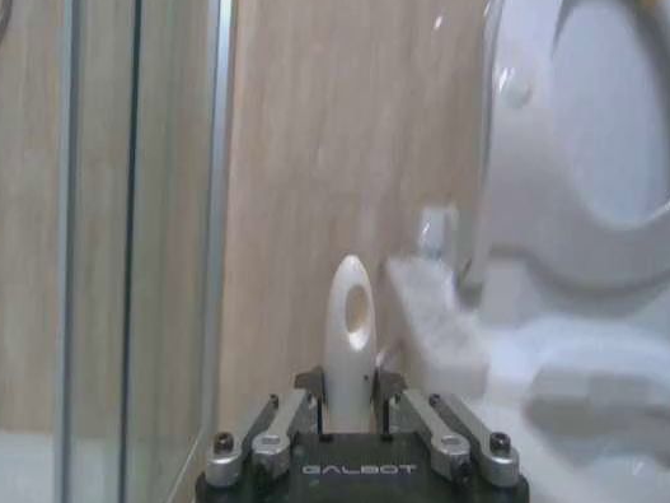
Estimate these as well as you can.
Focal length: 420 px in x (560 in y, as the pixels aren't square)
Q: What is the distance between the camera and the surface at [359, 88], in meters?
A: 0.879 meters
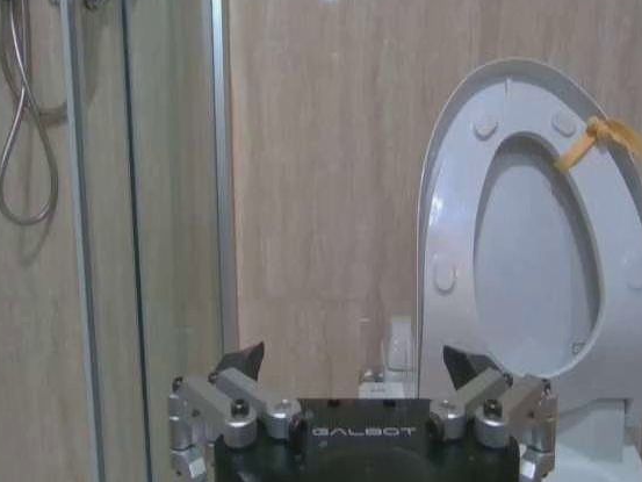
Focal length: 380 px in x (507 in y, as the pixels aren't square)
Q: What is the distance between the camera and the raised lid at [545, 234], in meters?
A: 0.642 meters
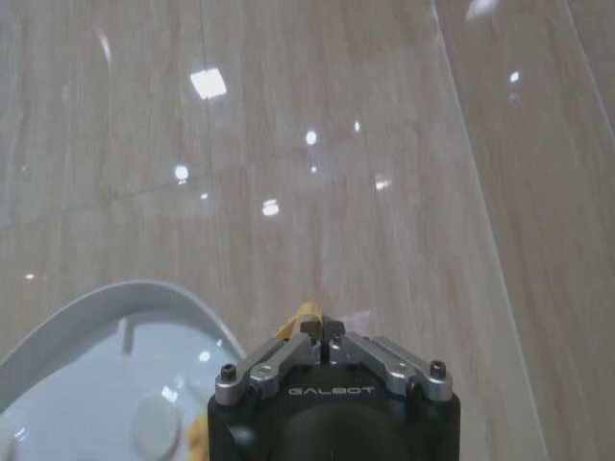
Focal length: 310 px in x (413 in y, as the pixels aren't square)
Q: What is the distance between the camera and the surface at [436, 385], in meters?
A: 0.129 meters
